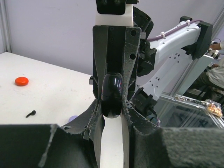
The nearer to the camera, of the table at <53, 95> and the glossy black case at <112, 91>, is the glossy black case.
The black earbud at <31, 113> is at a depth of 46.6 centimeters.
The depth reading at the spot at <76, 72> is 77.4 centimeters.
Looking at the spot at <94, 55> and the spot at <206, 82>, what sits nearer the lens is the spot at <94, 55>.
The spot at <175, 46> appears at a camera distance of 36.8 centimeters.
